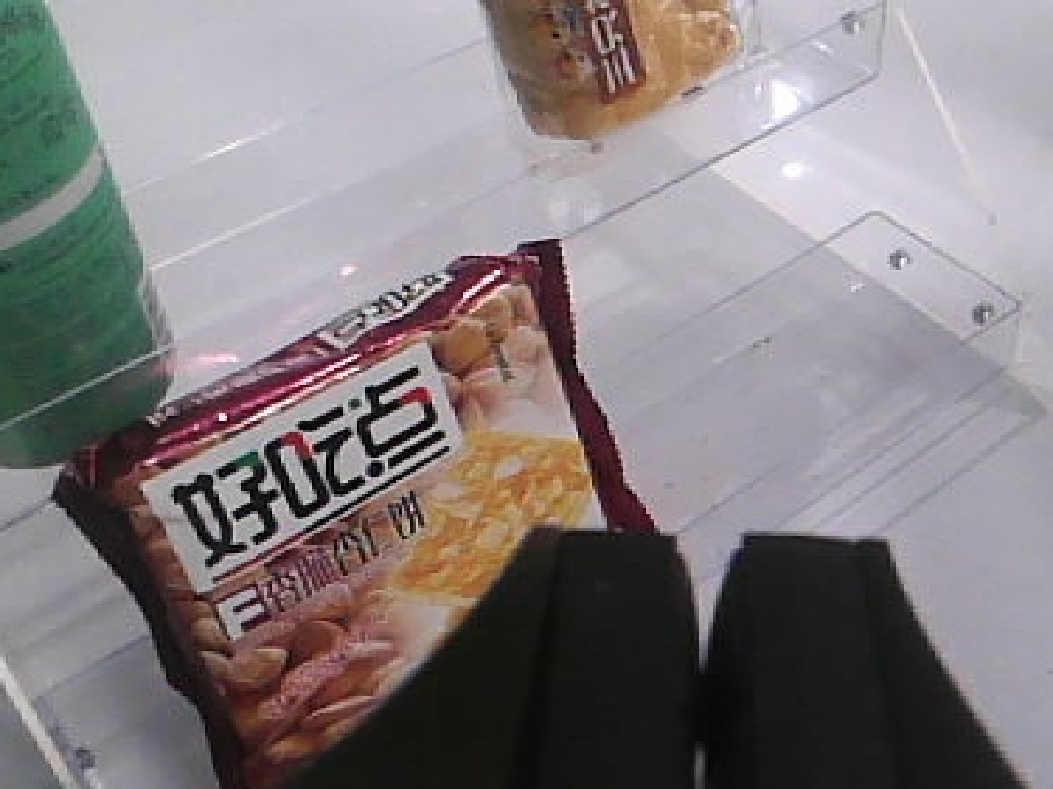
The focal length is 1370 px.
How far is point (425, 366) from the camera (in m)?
0.373
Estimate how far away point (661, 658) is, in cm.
9.5
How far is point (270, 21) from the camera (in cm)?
74.4
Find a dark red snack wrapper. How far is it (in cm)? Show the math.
Position in the image: (310, 515)
Edge pixels: (152, 634), (587, 388)
Size in pixels = sqrt((587 - 152)^2 + (634 - 388)^2) = 500 px
Actual size ≈ 13.5 cm
Depth = focal length * actual size / size in pixels = 1370 * 13.5 / 500 = 37.0 cm
